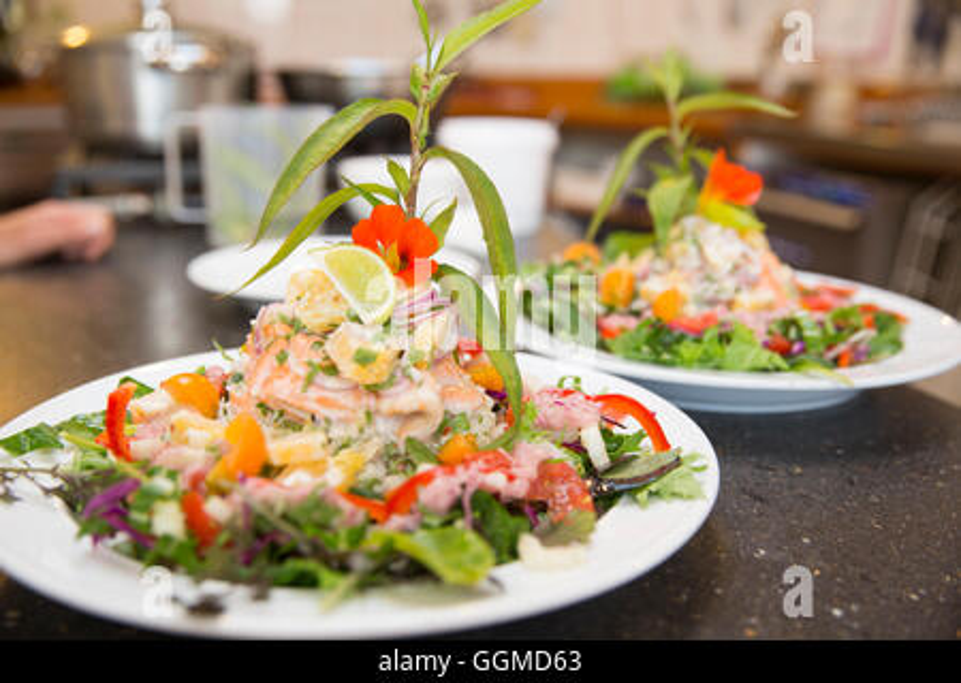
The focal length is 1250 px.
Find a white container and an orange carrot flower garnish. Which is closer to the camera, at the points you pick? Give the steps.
White container: at (242, 165), depth ~ 112.9 cm
Orange carrot flower garnish: at (398, 242), depth ~ 62.7 cm
Compare the depths: 62.7 < 112.9
Answer: orange carrot flower garnish
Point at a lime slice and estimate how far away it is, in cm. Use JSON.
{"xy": [359, 280], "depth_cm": 61.4}
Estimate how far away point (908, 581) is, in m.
0.603
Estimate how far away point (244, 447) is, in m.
0.588
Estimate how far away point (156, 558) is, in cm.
54.6
